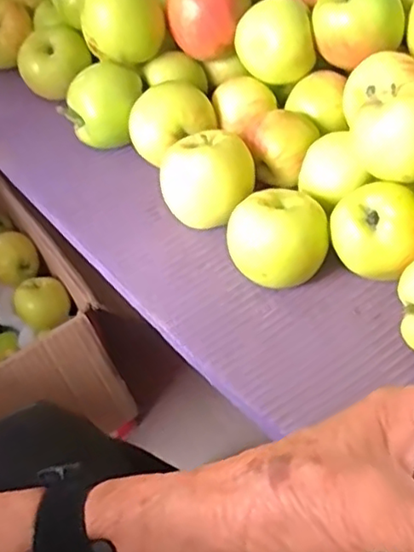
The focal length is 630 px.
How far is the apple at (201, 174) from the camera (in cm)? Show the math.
Edges: (207, 130), (207, 230)
Real size ≈ 7.2 cm
Size in pixels = 230 - 130 = 100 px
Depth = focal length · real size / size in pixels = 630 · 7.2 / 100 = 45.4 cm
